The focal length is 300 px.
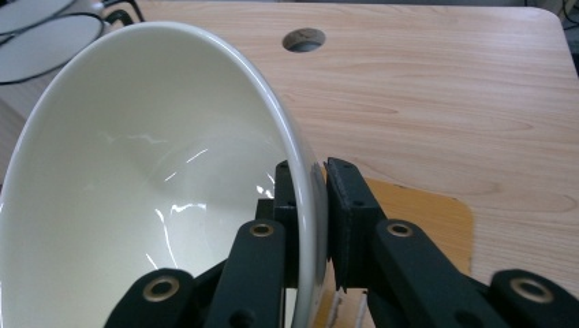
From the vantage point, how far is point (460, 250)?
0.175 meters

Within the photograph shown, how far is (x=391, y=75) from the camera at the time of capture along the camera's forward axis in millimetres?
278

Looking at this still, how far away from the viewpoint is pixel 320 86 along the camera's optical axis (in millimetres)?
284

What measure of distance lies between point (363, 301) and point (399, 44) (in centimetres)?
25.4

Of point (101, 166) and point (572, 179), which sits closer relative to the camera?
point (101, 166)

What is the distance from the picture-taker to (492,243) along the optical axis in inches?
6.97

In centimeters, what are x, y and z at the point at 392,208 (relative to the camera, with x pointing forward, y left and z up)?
(19.8, -6.9, -3.0)

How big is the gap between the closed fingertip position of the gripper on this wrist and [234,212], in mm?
72

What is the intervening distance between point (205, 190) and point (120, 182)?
49 millimetres

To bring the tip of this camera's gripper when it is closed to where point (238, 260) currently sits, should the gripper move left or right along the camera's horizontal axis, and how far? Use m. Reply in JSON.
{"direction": "left", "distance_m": 0.019}

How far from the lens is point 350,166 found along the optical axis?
9.9 cm

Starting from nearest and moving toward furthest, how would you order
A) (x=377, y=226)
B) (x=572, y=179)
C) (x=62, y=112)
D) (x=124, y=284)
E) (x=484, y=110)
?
(x=377, y=226) < (x=62, y=112) < (x=124, y=284) < (x=572, y=179) < (x=484, y=110)

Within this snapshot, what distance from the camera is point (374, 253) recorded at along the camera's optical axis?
70 millimetres

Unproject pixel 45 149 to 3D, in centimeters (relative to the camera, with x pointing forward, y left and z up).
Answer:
(14.3, 11.8, 0.7)

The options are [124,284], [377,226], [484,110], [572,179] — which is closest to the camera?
[377,226]

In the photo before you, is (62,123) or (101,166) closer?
(62,123)

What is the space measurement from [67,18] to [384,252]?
0.958 ft

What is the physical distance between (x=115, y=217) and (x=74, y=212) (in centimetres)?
2.0

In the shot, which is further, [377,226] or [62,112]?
[62,112]

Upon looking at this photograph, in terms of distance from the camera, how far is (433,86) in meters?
0.262

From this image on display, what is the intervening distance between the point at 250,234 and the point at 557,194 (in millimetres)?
218

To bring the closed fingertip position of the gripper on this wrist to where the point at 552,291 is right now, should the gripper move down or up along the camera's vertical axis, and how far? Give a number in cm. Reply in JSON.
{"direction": "down", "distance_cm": 1.6}

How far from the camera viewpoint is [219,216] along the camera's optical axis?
17.2cm

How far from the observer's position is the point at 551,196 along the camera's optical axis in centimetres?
18.9

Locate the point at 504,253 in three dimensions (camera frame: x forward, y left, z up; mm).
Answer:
(173, -127, -53)

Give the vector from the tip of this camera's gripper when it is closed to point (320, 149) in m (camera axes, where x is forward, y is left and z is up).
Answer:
(0.126, -0.017, 0.018)

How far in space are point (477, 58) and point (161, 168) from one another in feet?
0.953
